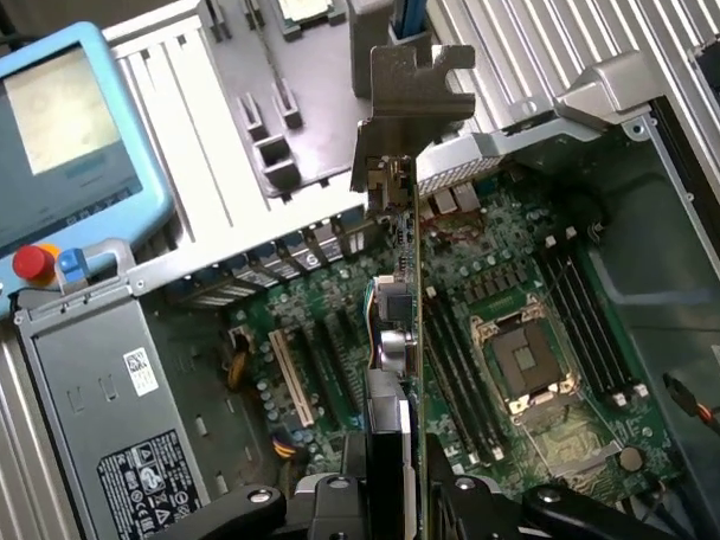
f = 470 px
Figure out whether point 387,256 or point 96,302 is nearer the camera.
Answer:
Point 96,302 is closer to the camera.
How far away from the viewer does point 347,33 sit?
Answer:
It's roughly 18.3 inches from the lens.
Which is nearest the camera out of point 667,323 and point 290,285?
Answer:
Point 667,323 is closer to the camera.
